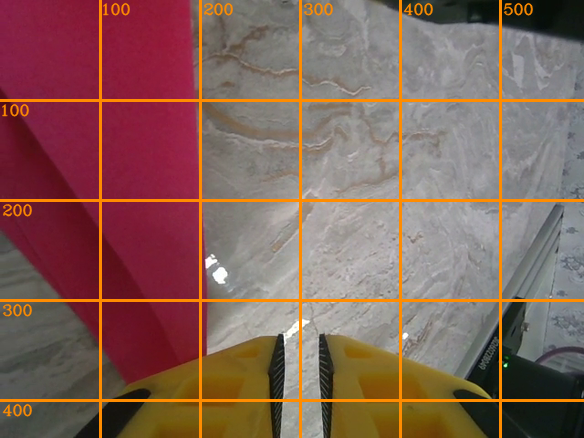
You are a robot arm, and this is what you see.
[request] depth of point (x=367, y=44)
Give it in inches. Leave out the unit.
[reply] 5.0
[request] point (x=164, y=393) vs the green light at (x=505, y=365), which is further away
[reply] green light at (x=505, y=365)
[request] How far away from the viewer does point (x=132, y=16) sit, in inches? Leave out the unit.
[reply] 2.7
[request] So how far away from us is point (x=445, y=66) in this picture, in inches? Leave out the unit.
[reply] 6.8
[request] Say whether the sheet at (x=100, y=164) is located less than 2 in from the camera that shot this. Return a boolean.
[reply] False
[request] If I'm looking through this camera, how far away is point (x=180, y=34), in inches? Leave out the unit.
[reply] 3.0
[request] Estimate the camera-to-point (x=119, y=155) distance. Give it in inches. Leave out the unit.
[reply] 2.9
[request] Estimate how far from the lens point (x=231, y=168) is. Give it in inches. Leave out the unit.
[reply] 3.7
